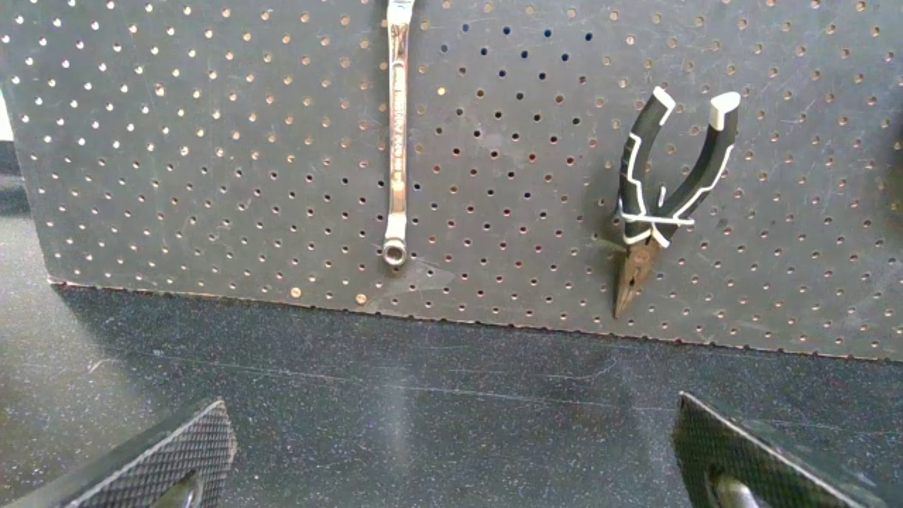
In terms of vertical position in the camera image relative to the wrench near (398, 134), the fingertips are further down.
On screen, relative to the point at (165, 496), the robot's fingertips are higher.
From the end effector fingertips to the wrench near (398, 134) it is 24 cm.
